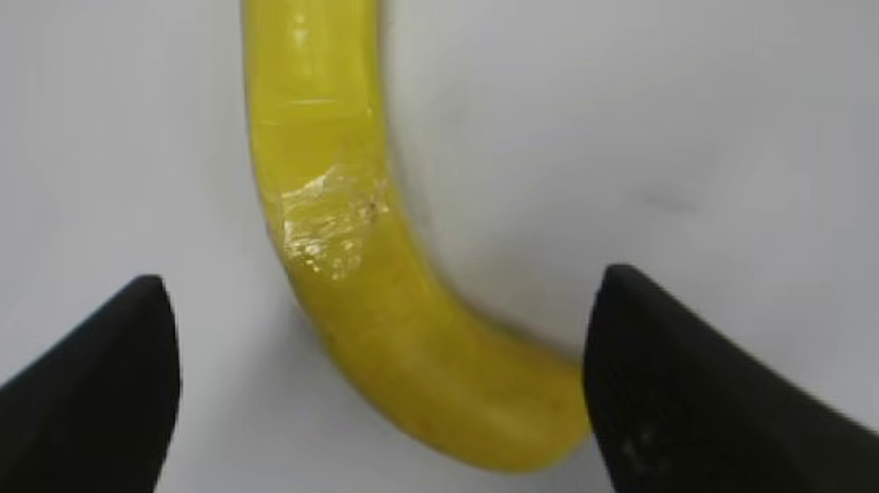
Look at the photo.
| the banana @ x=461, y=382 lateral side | right |
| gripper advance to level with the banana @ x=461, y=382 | 5.1 cm |
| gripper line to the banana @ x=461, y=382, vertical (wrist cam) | down: 5.1 cm |
